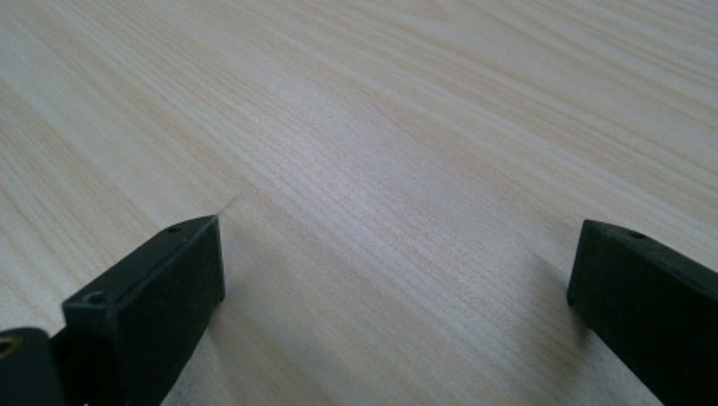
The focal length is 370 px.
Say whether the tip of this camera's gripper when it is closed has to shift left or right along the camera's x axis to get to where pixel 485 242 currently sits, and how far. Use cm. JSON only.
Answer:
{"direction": "right", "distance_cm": 2.8}

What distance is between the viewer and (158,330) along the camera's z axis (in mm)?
59

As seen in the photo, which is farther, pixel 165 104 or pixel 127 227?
pixel 165 104

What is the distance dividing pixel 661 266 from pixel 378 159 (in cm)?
7.6

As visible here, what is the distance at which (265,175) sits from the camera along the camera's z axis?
0.381 feet

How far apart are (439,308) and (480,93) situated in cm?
7.8

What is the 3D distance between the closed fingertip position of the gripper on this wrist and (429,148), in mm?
30

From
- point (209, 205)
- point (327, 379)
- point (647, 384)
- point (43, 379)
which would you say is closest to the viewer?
point (43, 379)

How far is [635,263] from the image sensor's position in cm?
6.6

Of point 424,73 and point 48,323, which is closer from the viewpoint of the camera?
point 48,323

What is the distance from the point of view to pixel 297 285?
10.0 cm

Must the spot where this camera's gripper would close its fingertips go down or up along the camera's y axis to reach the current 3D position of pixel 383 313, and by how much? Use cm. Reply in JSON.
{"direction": "down", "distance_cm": 2.3}

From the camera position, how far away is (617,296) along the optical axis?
71 millimetres

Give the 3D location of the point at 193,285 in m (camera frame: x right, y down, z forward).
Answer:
(-0.031, 0.016, 0.070)

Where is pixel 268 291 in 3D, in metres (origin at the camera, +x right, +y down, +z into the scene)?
(-0.024, 0.024, 0.100)

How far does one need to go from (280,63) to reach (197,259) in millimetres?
93

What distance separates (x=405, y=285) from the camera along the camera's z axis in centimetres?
10.0

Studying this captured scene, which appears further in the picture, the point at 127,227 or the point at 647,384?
the point at 127,227

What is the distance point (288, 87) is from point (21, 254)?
9.5 cm

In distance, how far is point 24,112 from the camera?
0.421 ft

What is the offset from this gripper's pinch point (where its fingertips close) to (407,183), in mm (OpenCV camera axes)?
(6, -13, 2)

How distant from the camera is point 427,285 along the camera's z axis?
0.100m

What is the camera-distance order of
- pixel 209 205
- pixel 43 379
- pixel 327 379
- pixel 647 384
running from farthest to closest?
1. pixel 209 205
2. pixel 327 379
3. pixel 647 384
4. pixel 43 379

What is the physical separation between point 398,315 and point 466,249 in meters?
0.027

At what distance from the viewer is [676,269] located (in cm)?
6.0

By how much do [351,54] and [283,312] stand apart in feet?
0.319

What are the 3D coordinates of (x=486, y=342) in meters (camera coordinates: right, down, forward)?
(0.033, 0.036, 0.093)
